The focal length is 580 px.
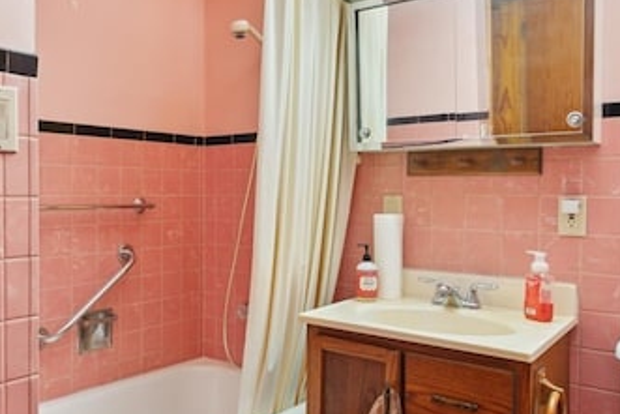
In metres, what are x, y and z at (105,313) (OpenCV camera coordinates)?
(-0.81, 0.42, 2.21)

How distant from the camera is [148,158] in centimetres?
237

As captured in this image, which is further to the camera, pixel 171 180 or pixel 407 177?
pixel 171 180

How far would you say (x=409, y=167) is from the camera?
2.10 m

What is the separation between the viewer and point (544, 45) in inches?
70.0

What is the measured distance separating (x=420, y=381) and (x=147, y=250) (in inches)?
50.3

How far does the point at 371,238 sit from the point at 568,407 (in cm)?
79

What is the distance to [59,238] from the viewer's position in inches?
79.8

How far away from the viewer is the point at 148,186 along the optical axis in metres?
2.38

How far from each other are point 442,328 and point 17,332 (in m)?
1.26

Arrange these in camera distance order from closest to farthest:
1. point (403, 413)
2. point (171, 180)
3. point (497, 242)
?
point (403, 413), point (497, 242), point (171, 180)

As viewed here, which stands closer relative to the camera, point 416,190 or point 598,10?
point 598,10

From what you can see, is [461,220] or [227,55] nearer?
[461,220]

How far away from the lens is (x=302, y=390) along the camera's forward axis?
207cm

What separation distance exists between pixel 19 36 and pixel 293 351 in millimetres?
1344

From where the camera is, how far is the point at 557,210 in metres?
1.85

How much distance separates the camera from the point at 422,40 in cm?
201

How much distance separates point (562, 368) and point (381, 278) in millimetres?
582

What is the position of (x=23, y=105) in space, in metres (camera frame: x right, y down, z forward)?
(-0.56, -0.20, 1.06)

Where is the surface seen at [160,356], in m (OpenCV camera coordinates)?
(-0.66, 0.65, 2.47)

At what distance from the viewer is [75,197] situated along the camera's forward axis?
2.08 meters

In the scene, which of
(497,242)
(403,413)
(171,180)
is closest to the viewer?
(403,413)

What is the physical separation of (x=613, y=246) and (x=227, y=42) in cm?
166
